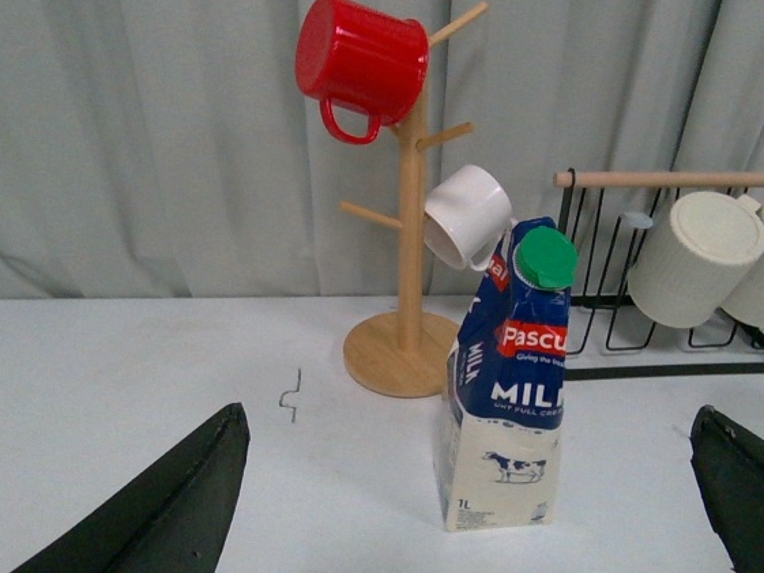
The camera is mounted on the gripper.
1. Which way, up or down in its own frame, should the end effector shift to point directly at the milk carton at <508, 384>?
Down.
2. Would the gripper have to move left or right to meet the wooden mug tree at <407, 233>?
Left.
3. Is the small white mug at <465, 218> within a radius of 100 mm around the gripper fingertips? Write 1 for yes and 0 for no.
0
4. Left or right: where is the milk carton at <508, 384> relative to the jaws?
Right.
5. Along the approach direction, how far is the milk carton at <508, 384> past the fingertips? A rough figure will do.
15 cm.
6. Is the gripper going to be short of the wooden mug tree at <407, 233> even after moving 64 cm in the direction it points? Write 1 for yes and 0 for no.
0
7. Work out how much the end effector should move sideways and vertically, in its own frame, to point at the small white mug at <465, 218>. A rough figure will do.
4 cm to the right; 10 cm down.
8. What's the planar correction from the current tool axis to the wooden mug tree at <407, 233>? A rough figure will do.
1 cm to the left; 11 cm down.
